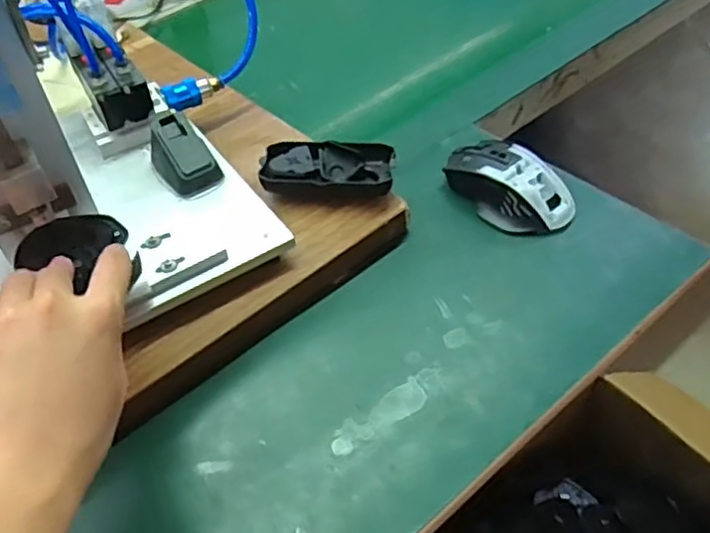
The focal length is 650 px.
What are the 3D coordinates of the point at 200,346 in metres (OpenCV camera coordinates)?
(-0.113, 0.059, 0.464)

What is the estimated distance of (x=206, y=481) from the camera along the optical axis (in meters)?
0.416

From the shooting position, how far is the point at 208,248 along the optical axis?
46.8cm

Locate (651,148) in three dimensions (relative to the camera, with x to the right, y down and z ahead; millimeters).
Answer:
(467, -186, 1071)

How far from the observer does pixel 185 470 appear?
421 mm

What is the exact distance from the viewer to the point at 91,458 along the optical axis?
30.3 cm

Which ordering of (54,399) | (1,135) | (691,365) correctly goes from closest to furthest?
(54,399)
(1,135)
(691,365)

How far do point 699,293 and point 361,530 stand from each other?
126.6cm

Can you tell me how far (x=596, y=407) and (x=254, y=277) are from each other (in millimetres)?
557

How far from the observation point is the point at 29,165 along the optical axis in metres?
0.375

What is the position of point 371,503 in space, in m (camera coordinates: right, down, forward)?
(0.010, 0.147, 0.401)

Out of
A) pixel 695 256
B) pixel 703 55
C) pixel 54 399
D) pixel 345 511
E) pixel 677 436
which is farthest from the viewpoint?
pixel 703 55

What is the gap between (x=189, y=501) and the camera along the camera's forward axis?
408mm

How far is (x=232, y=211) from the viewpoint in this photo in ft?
1.632

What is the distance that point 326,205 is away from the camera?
537 millimetres

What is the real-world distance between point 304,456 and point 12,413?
19.5cm

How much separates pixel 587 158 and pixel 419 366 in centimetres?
82.3

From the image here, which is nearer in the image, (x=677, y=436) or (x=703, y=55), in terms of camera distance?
(x=677, y=436)

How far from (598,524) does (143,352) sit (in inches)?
23.31

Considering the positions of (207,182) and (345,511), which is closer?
(345,511)

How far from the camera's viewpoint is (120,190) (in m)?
0.528

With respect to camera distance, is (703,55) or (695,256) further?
(703,55)

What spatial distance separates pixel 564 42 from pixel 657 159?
1.428 feet
